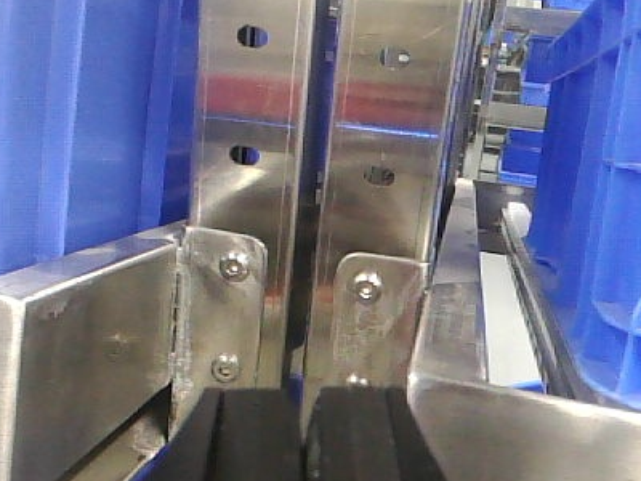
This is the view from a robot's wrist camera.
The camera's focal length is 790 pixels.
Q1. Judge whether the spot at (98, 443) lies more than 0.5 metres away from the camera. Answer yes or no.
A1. no

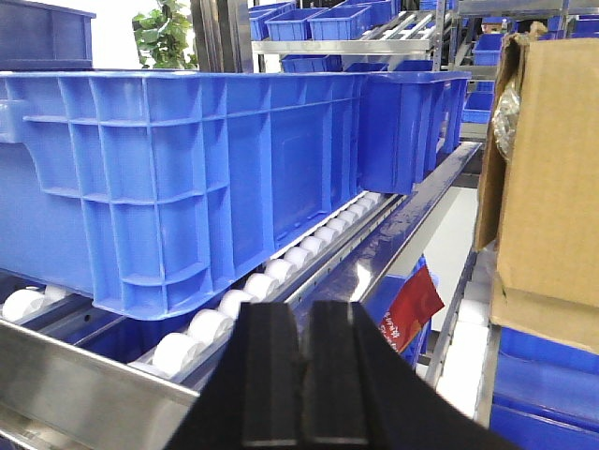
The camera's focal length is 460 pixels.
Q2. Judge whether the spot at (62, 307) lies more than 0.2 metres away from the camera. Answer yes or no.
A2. yes

